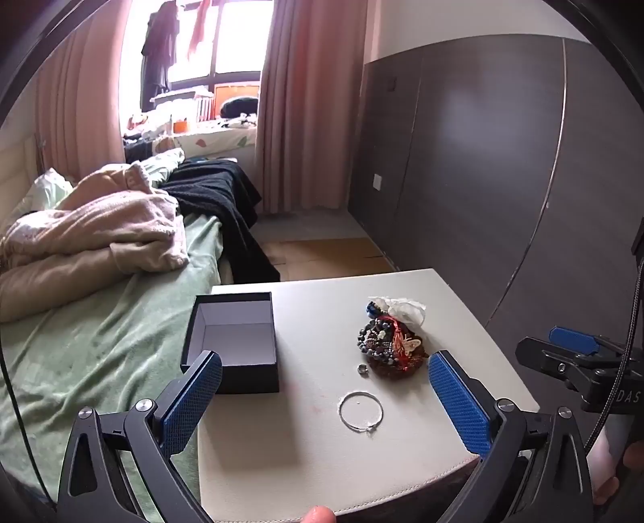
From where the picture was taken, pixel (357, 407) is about 10.0 in away.
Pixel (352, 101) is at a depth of 51.5 in.
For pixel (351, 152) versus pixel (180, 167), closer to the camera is pixel (180, 167).
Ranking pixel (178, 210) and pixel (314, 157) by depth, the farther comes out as pixel (314, 157).
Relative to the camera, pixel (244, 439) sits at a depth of 8.2 in.
